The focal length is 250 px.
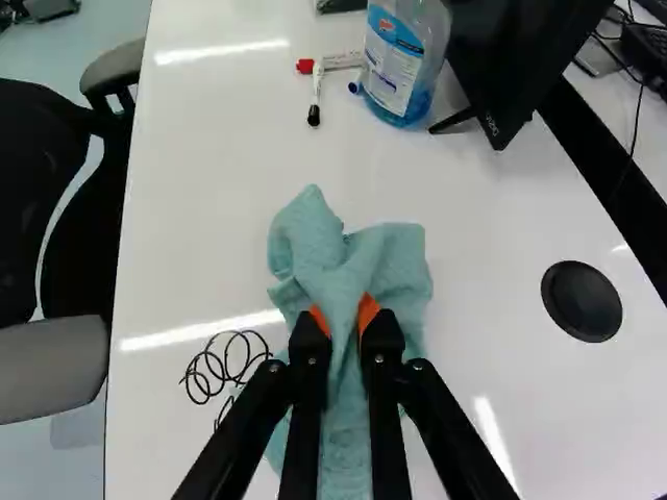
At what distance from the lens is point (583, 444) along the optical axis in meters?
0.222

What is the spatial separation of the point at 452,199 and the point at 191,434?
37.8 centimetres

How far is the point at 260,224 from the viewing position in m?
0.303

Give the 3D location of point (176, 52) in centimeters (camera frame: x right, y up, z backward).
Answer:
(-28.6, 35.7, -41.7)

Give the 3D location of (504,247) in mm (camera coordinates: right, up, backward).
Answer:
(191, 15, -293)

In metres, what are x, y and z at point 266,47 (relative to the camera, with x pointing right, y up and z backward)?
(-0.133, 0.367, -0.423)

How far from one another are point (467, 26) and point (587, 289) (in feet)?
1.121

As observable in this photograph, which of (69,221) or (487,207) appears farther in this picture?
(69,221)

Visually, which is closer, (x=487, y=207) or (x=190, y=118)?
(x=487, y=207)

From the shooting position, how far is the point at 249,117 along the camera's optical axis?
0.366 metres

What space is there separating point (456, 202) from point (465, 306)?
133mm

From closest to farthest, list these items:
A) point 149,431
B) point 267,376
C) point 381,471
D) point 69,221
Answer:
point 381,471 < point 267,376 < point 149,431 < point 69,221

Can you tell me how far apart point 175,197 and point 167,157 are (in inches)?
2.77

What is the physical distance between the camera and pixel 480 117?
30.4cm

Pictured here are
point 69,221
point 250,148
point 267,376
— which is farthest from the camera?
point 69,221

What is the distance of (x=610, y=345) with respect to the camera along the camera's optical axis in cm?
25.3

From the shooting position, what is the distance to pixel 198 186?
12.72 inches

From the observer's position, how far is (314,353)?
0.124 m

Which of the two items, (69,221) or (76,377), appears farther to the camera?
(69,221)

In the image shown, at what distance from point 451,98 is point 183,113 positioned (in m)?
0.408

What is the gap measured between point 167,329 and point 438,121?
17.31 inches

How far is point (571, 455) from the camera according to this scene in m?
0.219

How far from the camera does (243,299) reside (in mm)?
271
